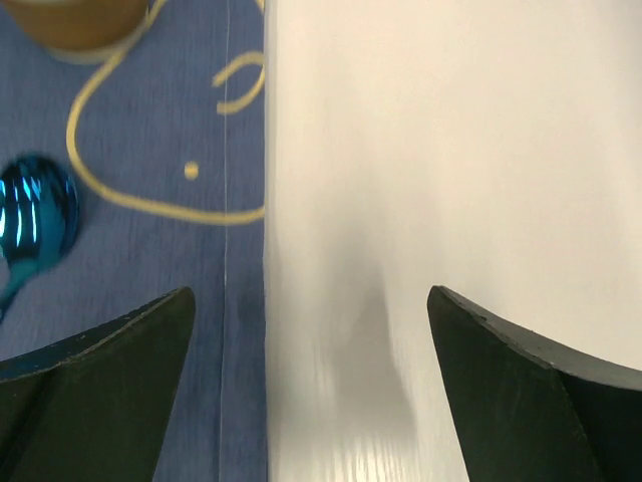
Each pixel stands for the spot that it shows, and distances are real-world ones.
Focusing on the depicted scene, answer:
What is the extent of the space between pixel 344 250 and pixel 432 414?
8.5 cm

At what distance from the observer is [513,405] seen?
0.290 ft

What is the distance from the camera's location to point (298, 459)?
166 millimetres

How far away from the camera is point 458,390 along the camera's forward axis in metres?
0.121

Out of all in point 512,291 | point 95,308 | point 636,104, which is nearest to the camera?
point 95,308

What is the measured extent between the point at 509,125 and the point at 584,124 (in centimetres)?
5.0

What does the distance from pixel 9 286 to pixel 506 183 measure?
0.251 meters

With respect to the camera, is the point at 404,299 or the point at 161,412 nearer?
the point at 161,412

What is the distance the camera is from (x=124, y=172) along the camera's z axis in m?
0.194

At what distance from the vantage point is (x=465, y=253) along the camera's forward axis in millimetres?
202

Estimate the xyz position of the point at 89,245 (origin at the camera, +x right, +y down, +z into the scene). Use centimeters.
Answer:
(-10.8, 0.1, 18.2)

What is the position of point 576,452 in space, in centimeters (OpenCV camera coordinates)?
(4.4, 3.6, 6.8)

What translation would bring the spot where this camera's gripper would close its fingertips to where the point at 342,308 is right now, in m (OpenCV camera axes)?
(0.014, 0.010, 0.038)

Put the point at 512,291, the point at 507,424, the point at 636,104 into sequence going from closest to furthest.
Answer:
the point at 507,424 < the point at 512,291 < the point at 636,104

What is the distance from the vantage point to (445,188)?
21.1 cm

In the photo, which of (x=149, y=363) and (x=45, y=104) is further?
(x=45, y=104)

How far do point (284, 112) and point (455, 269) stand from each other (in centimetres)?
12.3

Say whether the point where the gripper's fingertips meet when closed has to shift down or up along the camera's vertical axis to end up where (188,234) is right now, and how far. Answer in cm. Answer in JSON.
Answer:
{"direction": "up", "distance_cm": 2.5}

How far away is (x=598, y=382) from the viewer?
68mm

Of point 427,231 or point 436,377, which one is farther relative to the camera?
point 427,231

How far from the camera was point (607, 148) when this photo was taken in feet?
0.760

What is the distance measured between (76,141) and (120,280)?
77 millimetres

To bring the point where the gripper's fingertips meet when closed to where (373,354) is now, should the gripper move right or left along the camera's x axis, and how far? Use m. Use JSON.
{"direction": "right", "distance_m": 0.028}

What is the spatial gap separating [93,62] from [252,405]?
0.195 metres

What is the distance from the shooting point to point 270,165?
0.670 feet

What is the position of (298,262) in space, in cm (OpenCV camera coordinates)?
(-1.1, 0.9, 19.1)

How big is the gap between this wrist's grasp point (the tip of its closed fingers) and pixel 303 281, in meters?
0.040
